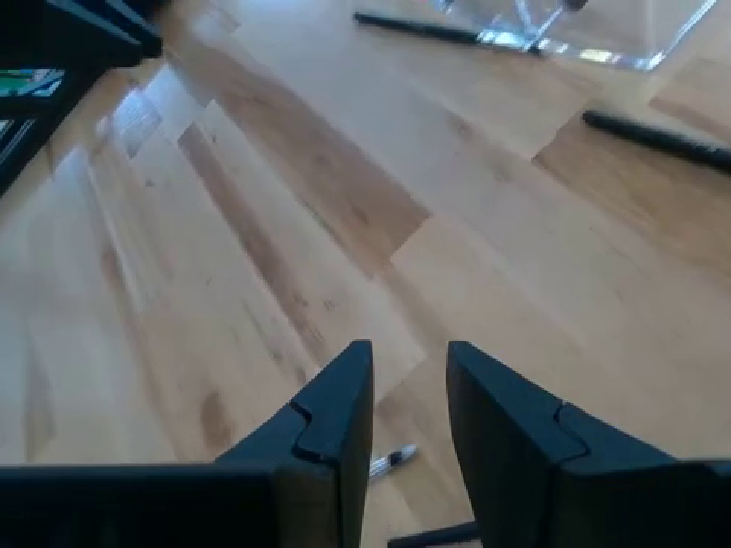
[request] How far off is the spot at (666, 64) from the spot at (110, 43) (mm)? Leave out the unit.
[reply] 246
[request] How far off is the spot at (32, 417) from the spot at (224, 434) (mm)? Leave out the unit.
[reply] 190
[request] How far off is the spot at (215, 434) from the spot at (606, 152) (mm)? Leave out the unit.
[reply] 223
